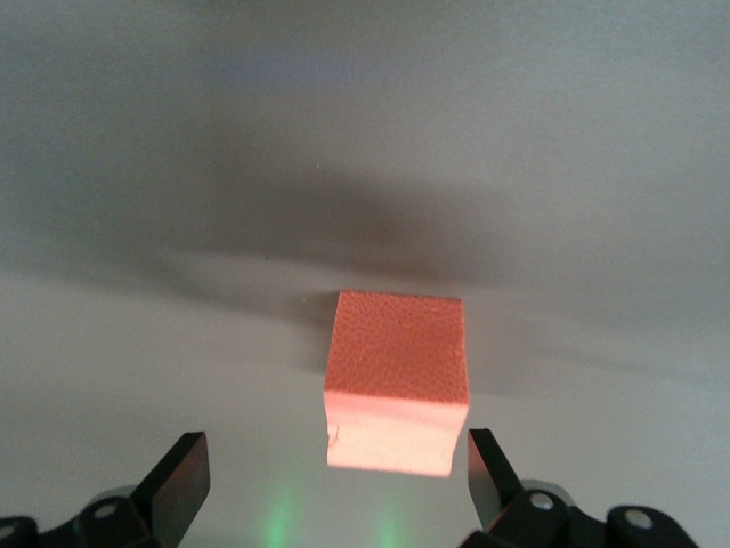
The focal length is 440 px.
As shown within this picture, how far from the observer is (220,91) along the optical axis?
0.509 ft

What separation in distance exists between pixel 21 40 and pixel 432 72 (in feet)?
0.46

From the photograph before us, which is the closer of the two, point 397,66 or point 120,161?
point 397,66

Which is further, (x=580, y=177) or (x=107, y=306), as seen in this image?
(x=107, y=306)

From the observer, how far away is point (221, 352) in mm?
253

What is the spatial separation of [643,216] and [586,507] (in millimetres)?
268

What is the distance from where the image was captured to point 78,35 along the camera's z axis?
5.78 inches

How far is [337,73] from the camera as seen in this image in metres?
0.15

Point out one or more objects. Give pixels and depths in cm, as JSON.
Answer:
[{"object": "orange block", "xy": [398, 379], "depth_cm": 17.9}]

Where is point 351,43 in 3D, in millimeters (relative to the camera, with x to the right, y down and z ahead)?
(-5, -74, 141)

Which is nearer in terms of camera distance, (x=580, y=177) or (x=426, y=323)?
(x=580, y=177)

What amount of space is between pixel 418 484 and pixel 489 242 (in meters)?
0.23

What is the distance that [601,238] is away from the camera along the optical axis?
18.0 centimetres

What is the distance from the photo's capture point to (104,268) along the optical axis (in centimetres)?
21.7

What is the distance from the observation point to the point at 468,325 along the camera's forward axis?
222 millimetres

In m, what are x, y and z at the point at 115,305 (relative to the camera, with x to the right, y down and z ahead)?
(-0.135, 0.016, 0.235)

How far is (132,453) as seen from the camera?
348mm

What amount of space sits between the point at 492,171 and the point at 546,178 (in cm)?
2.1
